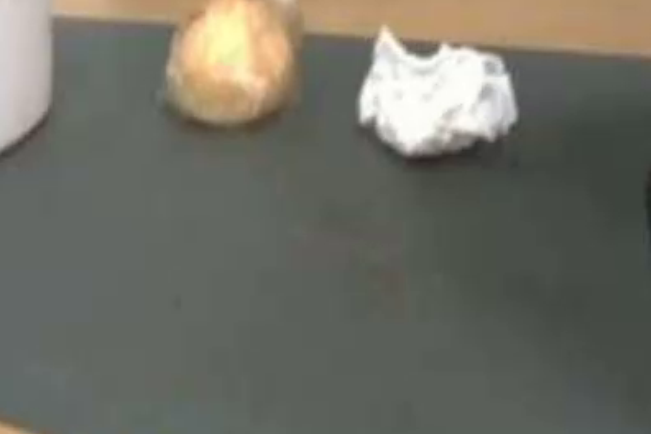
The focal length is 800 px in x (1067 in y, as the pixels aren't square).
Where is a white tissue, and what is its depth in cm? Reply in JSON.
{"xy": [444, 101], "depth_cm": 43.7}
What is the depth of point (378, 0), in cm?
70.6
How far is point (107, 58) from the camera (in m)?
0.630
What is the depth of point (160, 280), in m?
0.368
